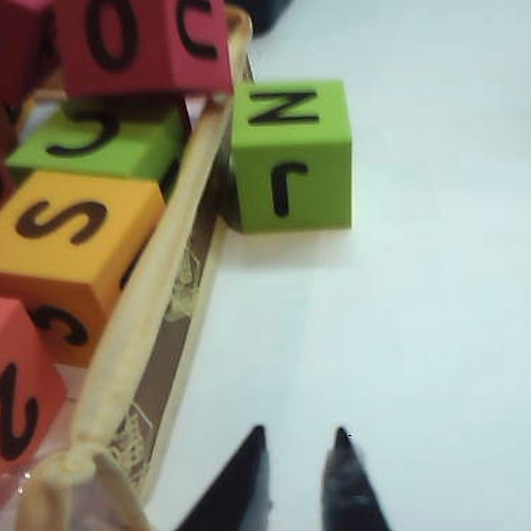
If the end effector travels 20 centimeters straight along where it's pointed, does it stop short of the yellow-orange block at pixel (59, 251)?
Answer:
no
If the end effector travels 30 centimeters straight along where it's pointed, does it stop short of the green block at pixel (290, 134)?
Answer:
no
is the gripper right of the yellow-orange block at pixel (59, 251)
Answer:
yes
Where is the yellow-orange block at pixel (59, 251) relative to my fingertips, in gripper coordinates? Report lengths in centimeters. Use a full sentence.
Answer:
Measured from the fingertips in gripper coordinates, the yellow-orange block at pixel (59, 251) lies 9.1 centimeters left, 3.7 centimeters down and 10.8 centimeters forward.
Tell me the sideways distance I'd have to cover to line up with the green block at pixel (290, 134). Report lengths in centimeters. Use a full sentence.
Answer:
Lining my fingers up with the green block at pixel (290, 134) takes a sideways move of 2.2 centimeters left.
